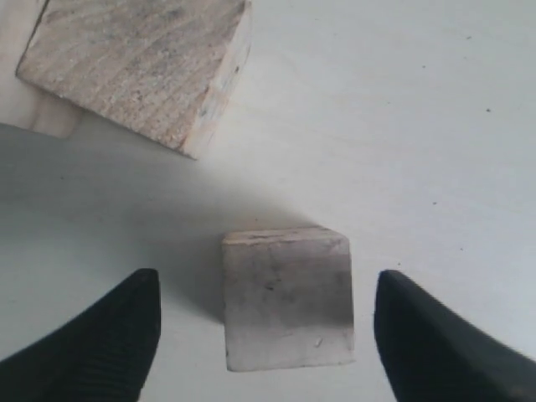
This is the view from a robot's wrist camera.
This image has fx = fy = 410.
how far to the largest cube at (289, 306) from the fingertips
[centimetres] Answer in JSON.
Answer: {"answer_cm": 0.9}
